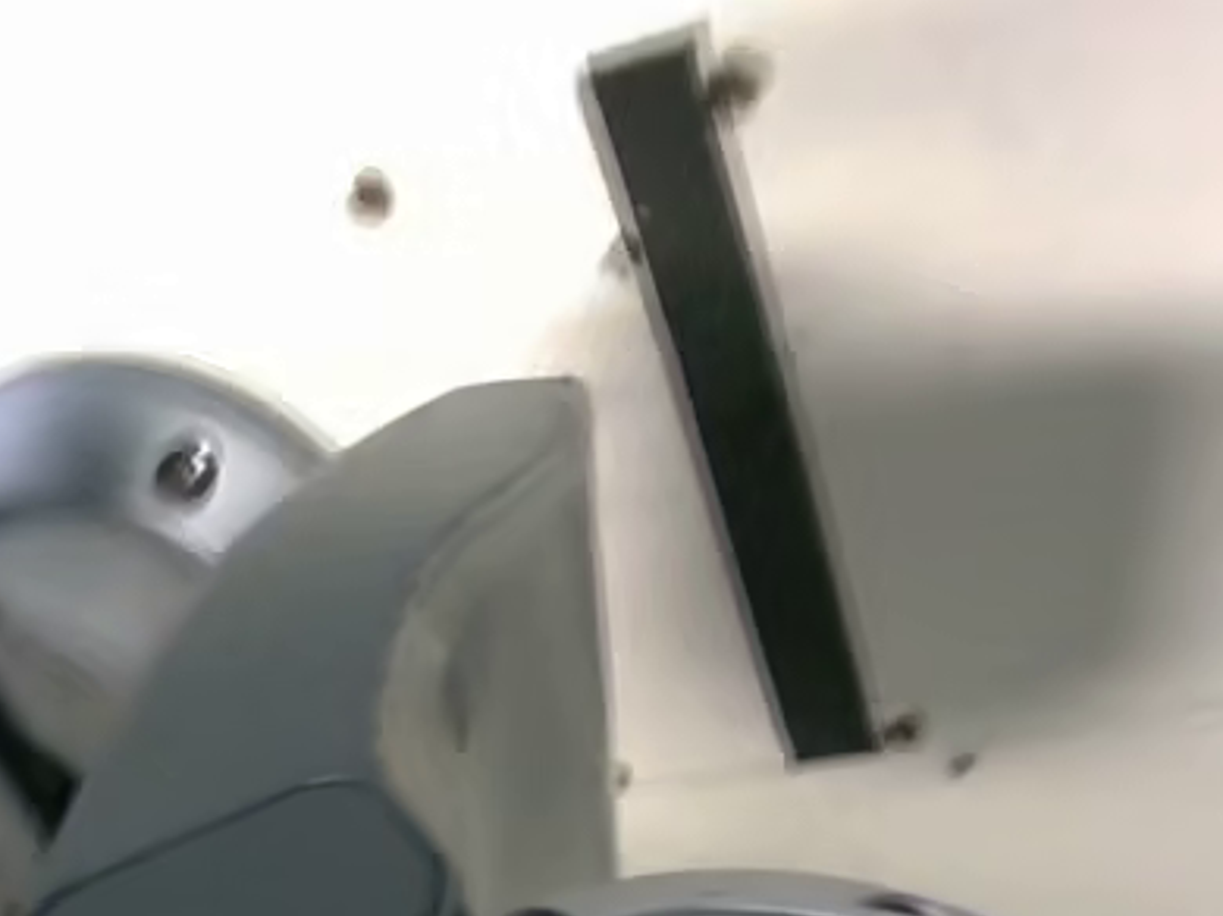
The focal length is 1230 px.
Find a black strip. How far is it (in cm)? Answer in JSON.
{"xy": [663, 158], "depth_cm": 20.2}
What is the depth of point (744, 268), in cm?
20.9
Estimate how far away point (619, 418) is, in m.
0.226
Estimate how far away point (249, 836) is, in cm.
7.2
